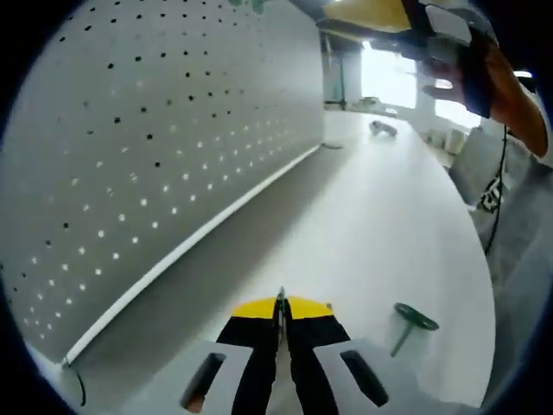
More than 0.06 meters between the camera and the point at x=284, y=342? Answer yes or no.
yes
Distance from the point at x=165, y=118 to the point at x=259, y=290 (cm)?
Around 17.3 centimeters.
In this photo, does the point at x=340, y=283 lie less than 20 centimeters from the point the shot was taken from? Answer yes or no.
yes
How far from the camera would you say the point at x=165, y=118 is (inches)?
4.9 inches or so.
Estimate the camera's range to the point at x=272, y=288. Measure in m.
I'd say 0.145 meters.
